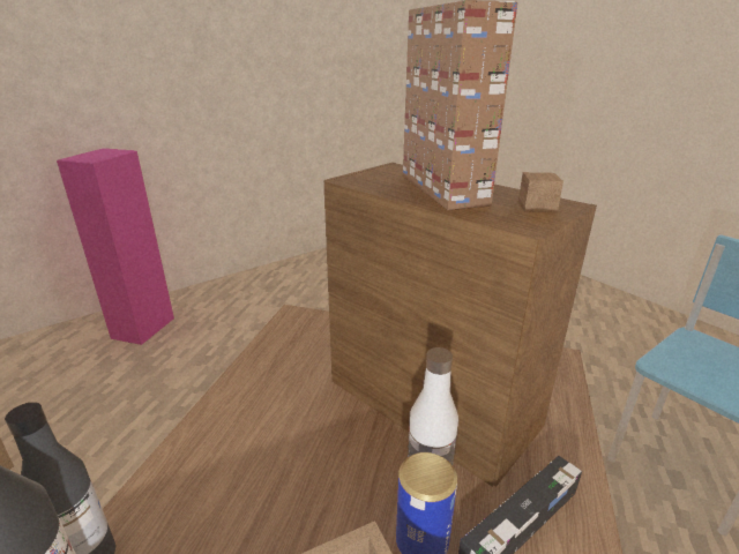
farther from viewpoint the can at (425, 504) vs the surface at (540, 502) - the surface at (540, 502)
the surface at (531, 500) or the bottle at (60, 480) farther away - the surface at (531, 500)
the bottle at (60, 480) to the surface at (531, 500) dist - 21 in
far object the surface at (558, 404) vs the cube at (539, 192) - the surface at (558, 404)
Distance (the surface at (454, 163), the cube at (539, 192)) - 4 in
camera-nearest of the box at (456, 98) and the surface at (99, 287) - the box at (456, 98)
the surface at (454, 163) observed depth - 21 in
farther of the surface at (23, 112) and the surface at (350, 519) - the surface at (23, 112)
